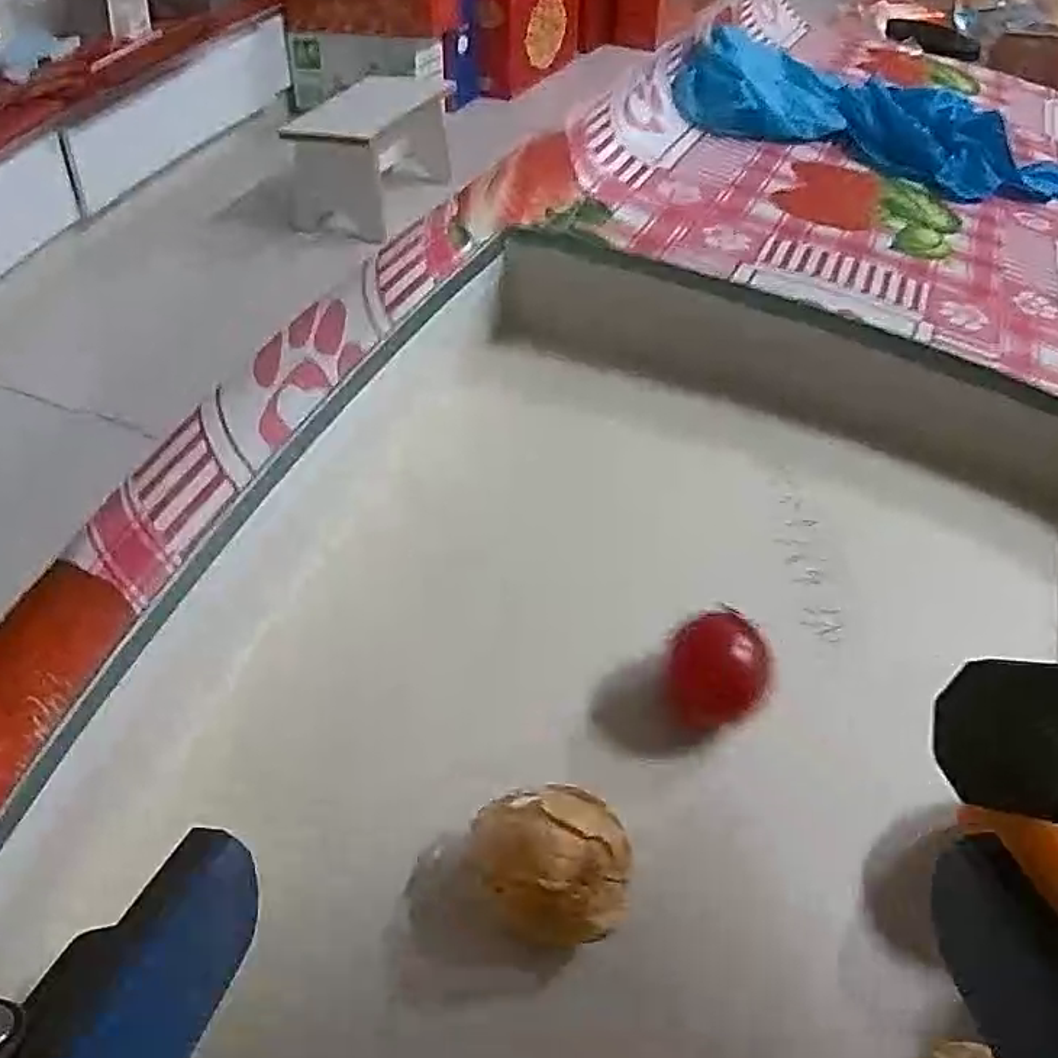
Hit the blue cloth at column 731, row 86 sideways toward the nearest side edge of the frame. Which way is that, right or left?
Right.
Does the left side of the frame lie nearer to the cherry tomato at column 715, row 668 than the right side does?
No.
Which way should the camera pan to bring the cherry tomato at column 715, row 668 to the centre of the view, left or right?
Right.
